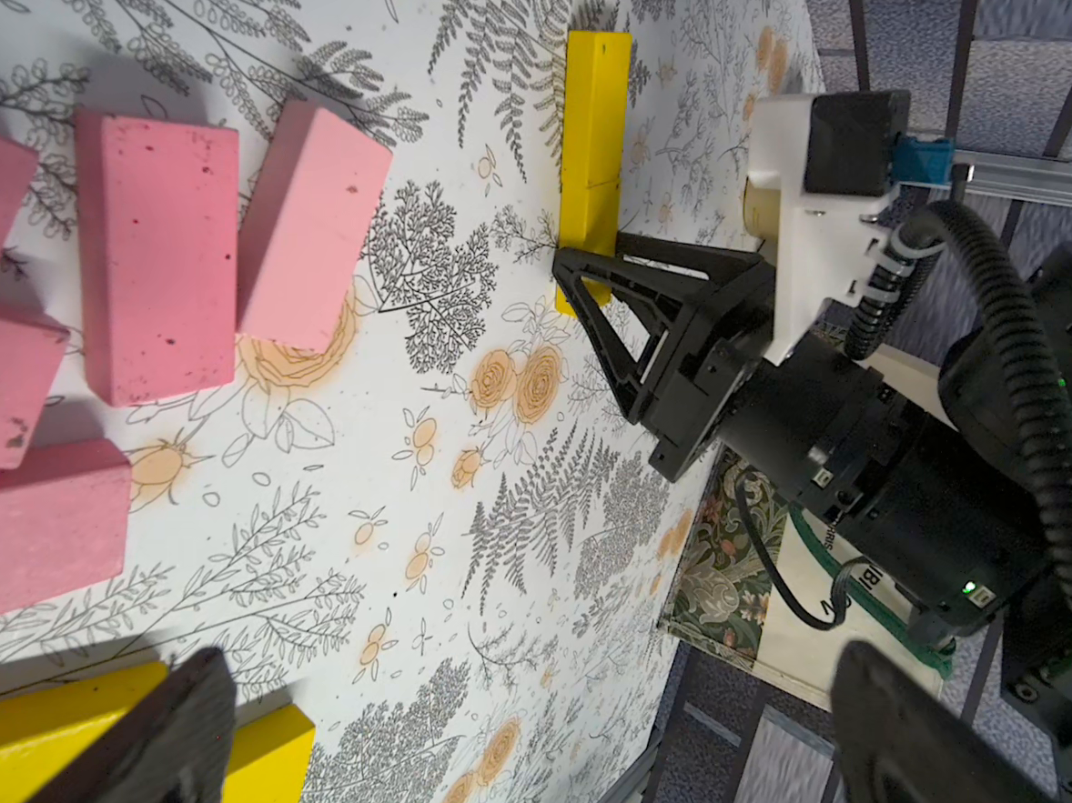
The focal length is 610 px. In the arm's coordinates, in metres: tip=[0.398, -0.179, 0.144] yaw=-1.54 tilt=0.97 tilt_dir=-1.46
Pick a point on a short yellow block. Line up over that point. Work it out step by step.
Short yellow block: pixel (598, 52)
Where the gripper would land: (142, 423)
Offset right in the picture ≈ 0.188 m
Offset up in the picture ≈ 0.080 m
Picture right, in the arm's axes = (cos(yaw), sin(yaw)) = (cos(-1.54), sin(-1.54)) = (0.031, -1.000)
Picture up, in the arm's axes = (-sin(yaw), cos(yaw)) = (1.000, 0.031)
Move = offset right × picture right + offset up × picture up = 0.188 × (0.031, -1.000) + 0.080 × (1.000, 0.031) = (0.086, -0.186) m
New position = tip + move = (0.398, -0.179) + (0.086, -0.186) = (0.484, -0.365) m
Distance to move = √(0.086² + (-0.186)²) = 0.205 m
Lined up before the move (within 0.02 m)? 0.205 ≥ 0.02, so no
